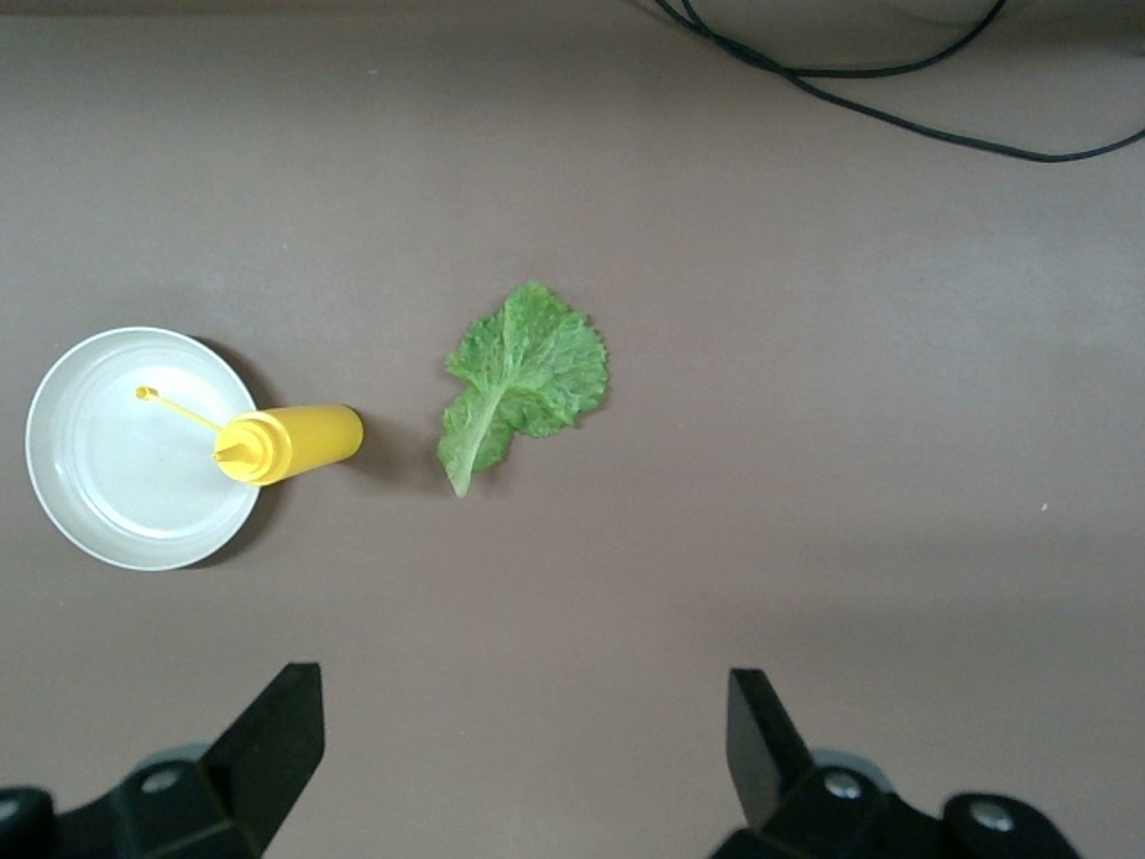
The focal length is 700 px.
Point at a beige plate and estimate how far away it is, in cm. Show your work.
Position in the image: (140, 448)
Opposite edges: (142, 328), (142, 569)
Size in pixels = 569 - 328 = 241 px
Physical size ≈ 19.7 cm
Distance = focal length · physical size / size in pixels = 700 · 19.7 / 241 = 57.2 cm
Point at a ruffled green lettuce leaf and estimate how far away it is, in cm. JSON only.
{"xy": [523, 383], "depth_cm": 54.4}
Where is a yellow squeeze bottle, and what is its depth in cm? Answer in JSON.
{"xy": [296, 442], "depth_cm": 44.9}
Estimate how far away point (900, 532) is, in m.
0.560
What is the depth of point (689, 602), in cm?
57.1
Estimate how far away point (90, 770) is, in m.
0.603
